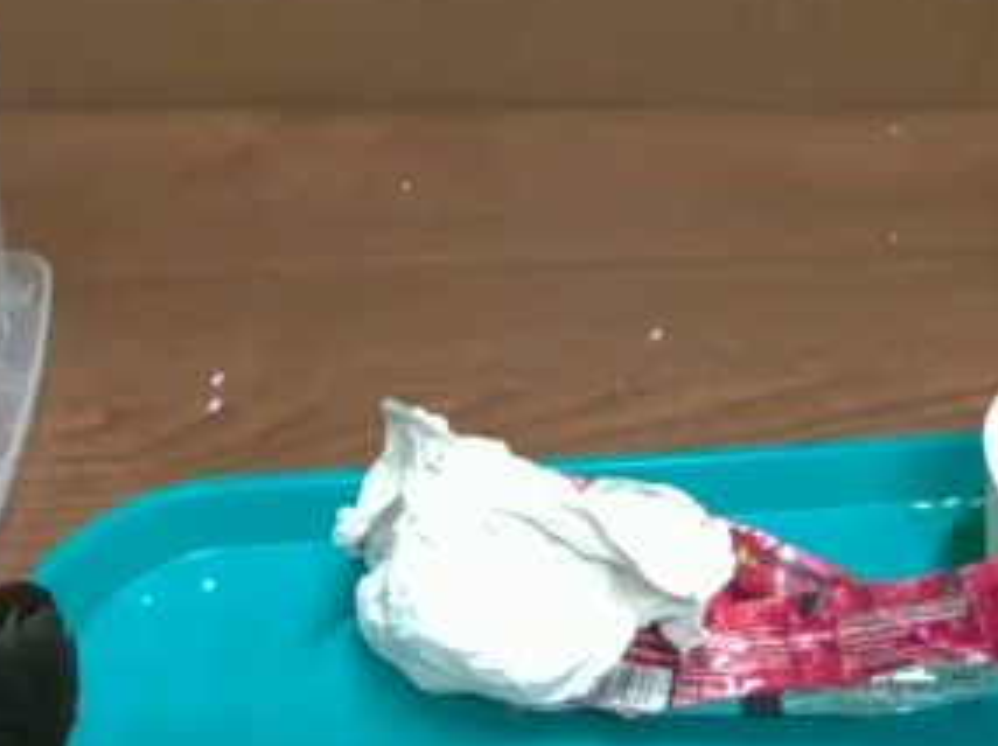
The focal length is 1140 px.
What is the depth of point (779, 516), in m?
0.35
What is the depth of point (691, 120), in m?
0.62
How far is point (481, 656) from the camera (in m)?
0.26
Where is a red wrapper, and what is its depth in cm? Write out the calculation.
Location: (831, 642)
Opposite edges: (815, 558), (815, 712)
Size in the image = 712 − 558 = 154 px
Real size ≈ 3.9 cm
Distance = focal length × real size ÷ size in the image = 1140 × 3.9 ÷ 154 = 28.9 cm
